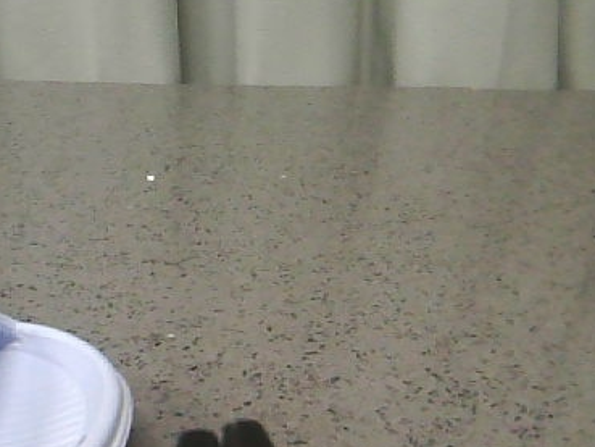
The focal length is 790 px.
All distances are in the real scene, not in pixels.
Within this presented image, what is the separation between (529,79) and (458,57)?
2.32 inches

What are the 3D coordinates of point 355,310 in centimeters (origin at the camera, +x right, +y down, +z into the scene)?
(2.3, 3.4, 30.9)

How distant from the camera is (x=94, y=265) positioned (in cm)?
33.0

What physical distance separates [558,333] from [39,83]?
1.452 ft

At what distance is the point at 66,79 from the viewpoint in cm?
61.2

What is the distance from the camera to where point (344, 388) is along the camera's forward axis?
0.857 feet

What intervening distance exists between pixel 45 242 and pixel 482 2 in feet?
1.321

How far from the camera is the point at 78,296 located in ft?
1.006

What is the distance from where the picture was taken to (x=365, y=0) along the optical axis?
0.616m

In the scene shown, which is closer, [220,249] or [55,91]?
[220,249]

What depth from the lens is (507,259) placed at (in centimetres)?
35.9

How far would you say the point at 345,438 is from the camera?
0.779 ft

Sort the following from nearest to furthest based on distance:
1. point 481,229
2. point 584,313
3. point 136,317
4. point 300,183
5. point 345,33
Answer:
point 136,317, point 584,313, point 481,229, point 300,183, point 345,33

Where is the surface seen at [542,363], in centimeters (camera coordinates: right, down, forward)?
(8.5, 4.9, 28.2)

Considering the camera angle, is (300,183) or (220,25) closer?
(300,183)

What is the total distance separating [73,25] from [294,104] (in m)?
0.181

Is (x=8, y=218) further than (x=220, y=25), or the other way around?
(x=220, y=25)

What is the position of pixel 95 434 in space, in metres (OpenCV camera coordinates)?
(-0.050, 0.052, 0.190)

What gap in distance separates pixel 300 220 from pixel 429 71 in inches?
11.38

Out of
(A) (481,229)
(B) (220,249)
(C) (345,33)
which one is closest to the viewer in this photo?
(B) (220,249)

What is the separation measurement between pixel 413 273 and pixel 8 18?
0.410 m

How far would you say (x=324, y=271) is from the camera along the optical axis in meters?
0.338

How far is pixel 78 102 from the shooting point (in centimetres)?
55.3
